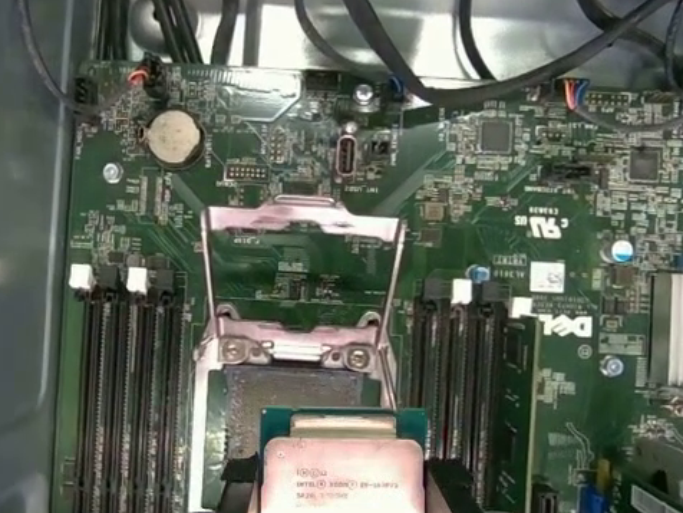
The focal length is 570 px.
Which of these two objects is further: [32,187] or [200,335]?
[200,335]

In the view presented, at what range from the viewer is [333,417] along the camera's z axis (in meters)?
0.153

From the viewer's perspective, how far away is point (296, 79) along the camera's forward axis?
22.1 centimetres

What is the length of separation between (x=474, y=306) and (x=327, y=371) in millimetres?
59

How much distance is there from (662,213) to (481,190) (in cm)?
7.1

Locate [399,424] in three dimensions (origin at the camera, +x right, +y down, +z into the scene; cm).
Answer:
(1.6, 4.5, 15.4)

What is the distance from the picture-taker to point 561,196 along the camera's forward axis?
22.5cm

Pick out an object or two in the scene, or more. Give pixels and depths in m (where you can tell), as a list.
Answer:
- open socket (296, 401)
- green motherboard (286, 99): 0.220 m
- chip (340, 506): 0.144 m

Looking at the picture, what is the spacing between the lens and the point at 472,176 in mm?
223

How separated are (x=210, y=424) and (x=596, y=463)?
149mm

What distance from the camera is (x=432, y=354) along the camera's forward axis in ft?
0.714

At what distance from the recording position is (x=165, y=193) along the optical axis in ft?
0.712

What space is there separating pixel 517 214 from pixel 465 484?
0.403ft

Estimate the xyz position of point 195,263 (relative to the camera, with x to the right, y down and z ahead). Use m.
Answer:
(-0.056, 0.003, 0.217)

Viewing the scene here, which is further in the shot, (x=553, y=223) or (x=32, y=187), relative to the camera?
(x=553, y=223)

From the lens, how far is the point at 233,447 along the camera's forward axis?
0.212 meters

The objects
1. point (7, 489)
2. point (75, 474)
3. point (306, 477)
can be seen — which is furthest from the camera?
point (75, 474)

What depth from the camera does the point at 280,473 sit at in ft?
0.468
